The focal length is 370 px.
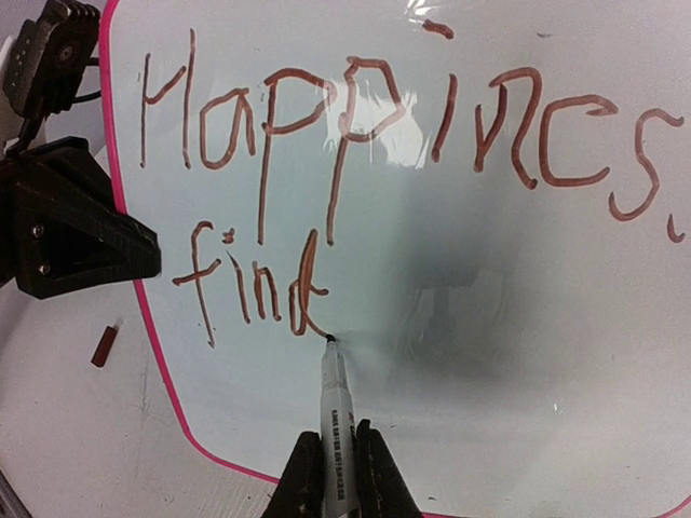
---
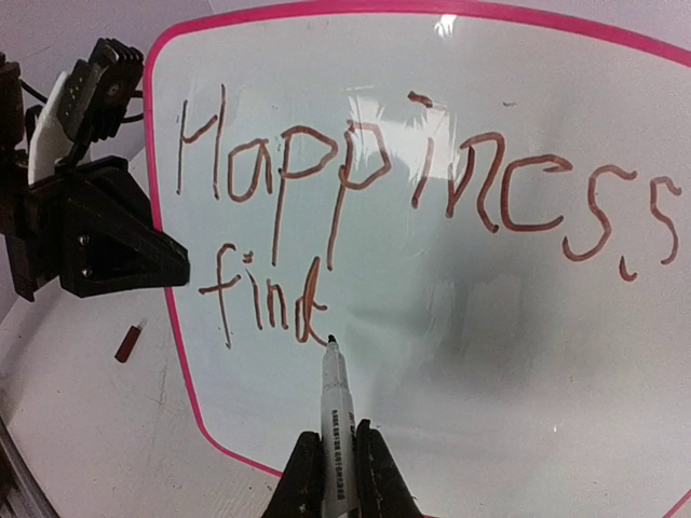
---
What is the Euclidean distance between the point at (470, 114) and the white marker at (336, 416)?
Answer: 10.4 cm
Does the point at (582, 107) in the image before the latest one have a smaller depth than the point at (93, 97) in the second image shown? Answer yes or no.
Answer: yes
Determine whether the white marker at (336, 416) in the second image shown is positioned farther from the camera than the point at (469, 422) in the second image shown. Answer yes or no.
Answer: no
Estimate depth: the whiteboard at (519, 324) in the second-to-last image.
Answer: 11.9 cm
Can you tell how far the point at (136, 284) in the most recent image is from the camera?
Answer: 18.5 cm
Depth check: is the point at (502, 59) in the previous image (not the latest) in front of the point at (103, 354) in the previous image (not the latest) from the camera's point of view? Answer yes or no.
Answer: yes
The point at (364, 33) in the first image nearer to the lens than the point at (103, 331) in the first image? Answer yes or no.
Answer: yes
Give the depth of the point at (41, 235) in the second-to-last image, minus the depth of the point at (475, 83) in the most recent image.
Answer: 2.6 cm
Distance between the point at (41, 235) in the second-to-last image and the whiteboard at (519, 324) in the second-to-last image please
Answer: 20.5 cm
